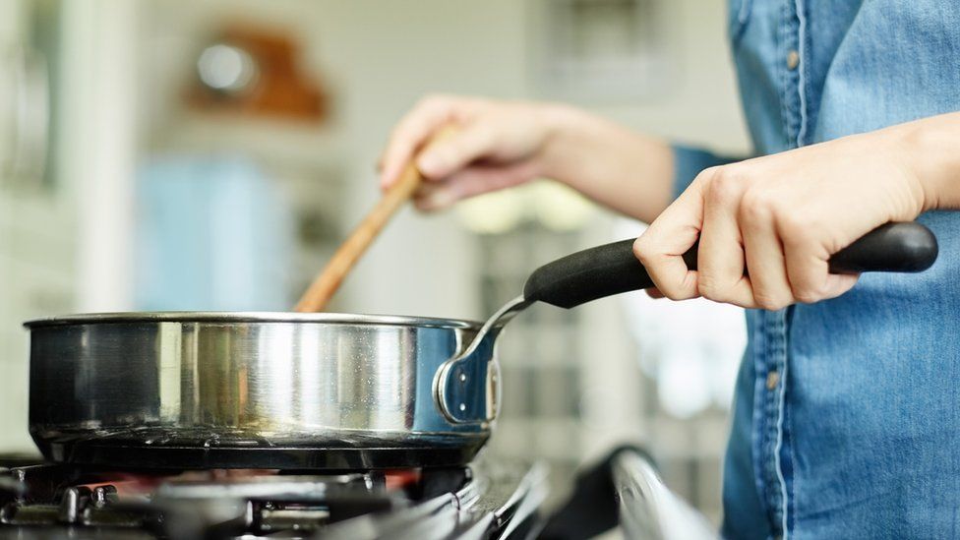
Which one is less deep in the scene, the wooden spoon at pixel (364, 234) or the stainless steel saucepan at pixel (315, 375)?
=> the stainless steel saucepan
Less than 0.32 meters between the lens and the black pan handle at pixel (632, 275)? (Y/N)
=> N
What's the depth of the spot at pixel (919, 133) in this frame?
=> 61.2 centimeters
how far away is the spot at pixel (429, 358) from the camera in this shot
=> 69.7 centimeters
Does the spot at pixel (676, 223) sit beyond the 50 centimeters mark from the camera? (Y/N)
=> Y
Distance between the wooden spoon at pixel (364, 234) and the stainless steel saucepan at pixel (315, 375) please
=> 25.6 centimeters
